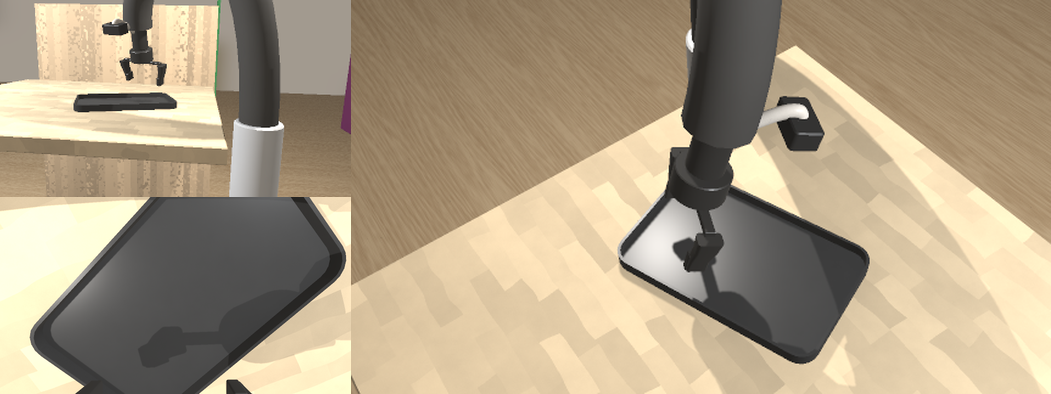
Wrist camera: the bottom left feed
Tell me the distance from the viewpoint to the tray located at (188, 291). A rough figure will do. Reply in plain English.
The distance between the lens and the tray located at (188, 291) is 18 cm.
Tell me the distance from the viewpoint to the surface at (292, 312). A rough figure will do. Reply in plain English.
The distance between the lens and the surface at (292, 312) is 18 cm.
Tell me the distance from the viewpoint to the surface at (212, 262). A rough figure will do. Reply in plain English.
The distance between the lens and the surface at (212, 262) is 17 cm.
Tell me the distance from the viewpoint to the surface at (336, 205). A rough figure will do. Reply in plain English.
The distance between the lens and the surface at (336, 205) is 17 cm.
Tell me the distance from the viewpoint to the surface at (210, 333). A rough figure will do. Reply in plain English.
The distance between the lens and the surface at (210, 333) is 19 cm.
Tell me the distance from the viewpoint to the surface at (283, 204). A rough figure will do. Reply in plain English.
The distance between the lens and the surface at (283, 204) is 16 cm.
